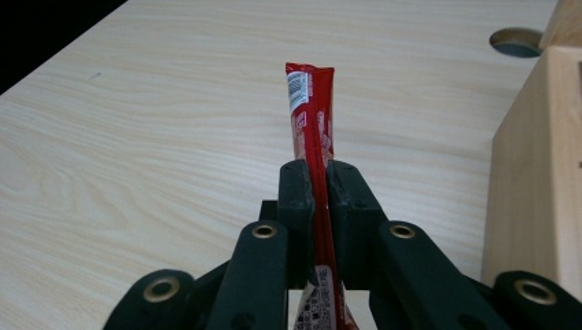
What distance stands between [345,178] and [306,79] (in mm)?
50

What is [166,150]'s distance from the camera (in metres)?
0.27

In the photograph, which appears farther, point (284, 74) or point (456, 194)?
point (284, 74)

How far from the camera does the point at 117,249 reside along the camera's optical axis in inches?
8.54

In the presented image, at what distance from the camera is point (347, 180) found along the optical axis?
8.8cm

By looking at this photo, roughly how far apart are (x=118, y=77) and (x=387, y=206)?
33.6 centimetres

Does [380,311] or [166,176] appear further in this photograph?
[166,176]

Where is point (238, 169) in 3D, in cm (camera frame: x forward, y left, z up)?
(24.2, 4.2, -0.4)

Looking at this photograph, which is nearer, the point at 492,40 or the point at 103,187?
the point at 103,187

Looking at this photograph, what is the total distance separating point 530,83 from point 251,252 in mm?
188

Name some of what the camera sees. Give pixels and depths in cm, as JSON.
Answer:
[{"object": "red sachet", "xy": [312, 117], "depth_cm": 11.2}, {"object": "box", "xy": [536, 165], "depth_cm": 13.1}]

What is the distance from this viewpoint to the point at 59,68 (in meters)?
0.39

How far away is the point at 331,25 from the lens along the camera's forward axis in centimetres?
34.4

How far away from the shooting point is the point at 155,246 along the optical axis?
0.699ft

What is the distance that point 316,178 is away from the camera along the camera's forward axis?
9.7 centimetres

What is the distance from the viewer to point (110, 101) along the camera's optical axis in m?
0.33

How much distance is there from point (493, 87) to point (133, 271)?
1.030 ft

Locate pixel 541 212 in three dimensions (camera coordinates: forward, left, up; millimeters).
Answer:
(116, -98, -19)
